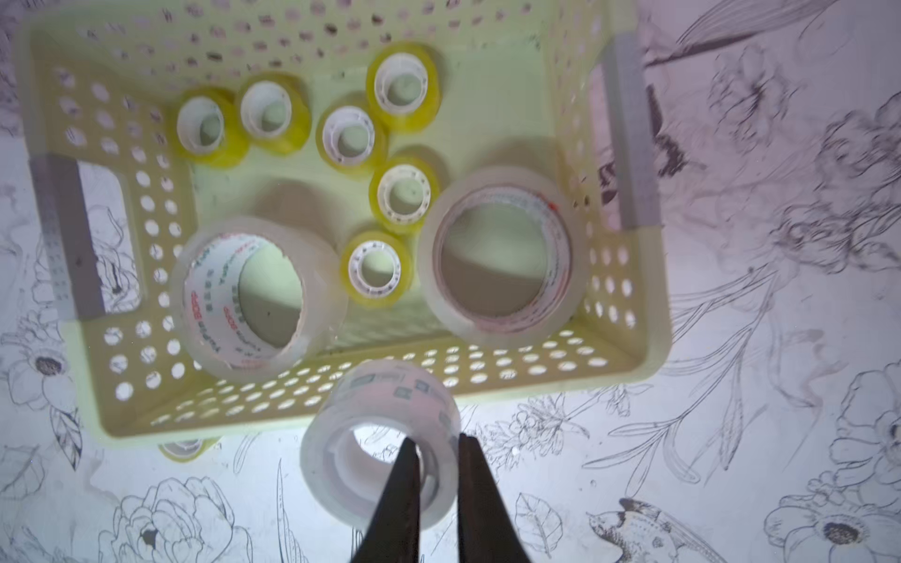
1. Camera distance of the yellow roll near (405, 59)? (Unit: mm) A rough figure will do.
~212 millimetres
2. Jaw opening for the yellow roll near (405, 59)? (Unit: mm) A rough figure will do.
~49 millimetres
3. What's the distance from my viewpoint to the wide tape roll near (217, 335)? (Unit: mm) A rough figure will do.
~207 millimetres
